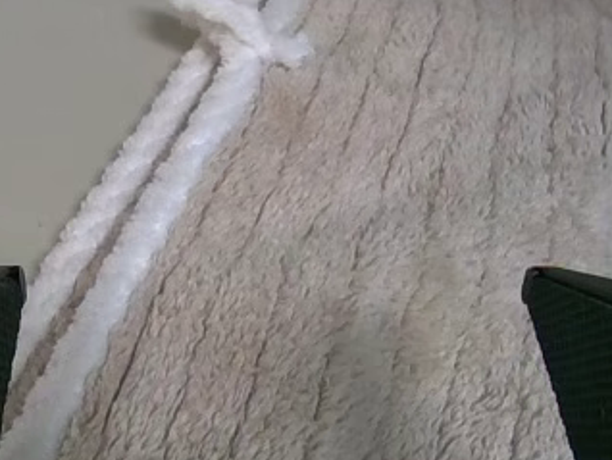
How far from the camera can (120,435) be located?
0.402 feet

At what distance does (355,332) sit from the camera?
14.5 cm

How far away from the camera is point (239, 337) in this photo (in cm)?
13.9

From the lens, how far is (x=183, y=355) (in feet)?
0.440

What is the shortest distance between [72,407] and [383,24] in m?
0.142

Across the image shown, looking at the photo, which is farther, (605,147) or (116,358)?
(605,147)

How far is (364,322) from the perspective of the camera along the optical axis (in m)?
0.147

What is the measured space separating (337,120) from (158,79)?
4.7 cm

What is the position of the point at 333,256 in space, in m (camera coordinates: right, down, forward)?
(0.005, 0.005, 0.156)

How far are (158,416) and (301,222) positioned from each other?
5.3 centimetres

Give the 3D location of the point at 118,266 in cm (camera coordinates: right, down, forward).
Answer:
(-3.6, 0.7, 14.5)

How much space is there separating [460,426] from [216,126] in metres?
0.085

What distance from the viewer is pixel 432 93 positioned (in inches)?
7.92

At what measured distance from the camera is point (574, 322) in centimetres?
9.7

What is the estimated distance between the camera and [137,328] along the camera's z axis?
136 mm

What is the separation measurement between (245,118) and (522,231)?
0.222 ft

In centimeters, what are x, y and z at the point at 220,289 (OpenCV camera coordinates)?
(-1.6, 1.1, 14.5)

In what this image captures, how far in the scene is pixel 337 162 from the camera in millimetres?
175

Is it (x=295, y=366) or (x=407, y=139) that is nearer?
(x=295, y=366)

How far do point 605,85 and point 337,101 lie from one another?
8.3 cm

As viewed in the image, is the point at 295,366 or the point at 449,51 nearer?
the point at 295,366
